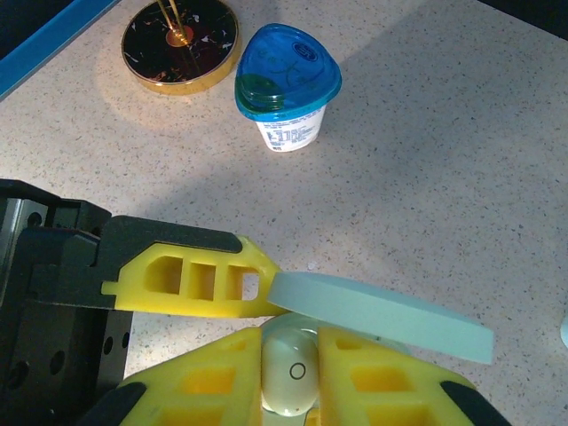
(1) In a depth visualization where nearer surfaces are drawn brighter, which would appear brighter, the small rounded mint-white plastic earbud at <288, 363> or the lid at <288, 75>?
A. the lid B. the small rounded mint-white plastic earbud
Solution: B. the small rounded mint-white plastic earbud
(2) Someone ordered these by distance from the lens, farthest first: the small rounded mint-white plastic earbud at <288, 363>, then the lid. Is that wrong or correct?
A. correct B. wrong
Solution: B. wrong
